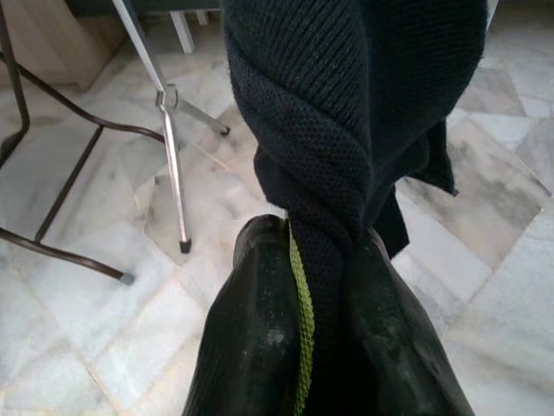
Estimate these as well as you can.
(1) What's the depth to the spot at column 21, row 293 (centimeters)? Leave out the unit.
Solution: 88.3
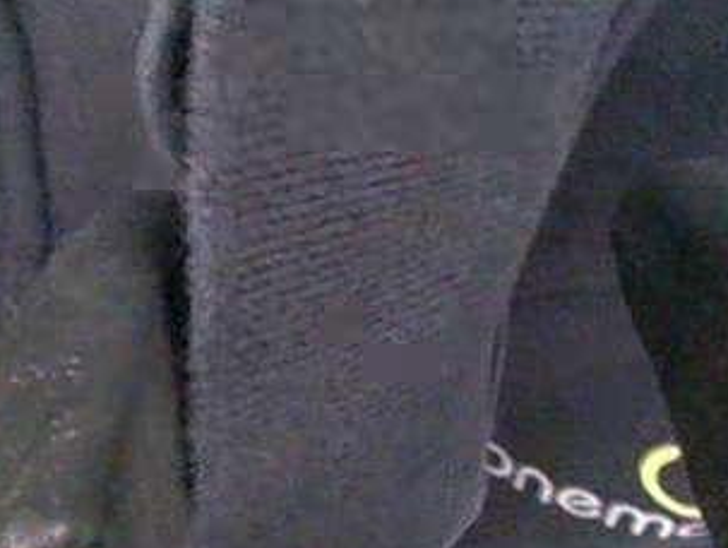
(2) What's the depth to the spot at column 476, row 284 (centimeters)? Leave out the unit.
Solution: 9.5
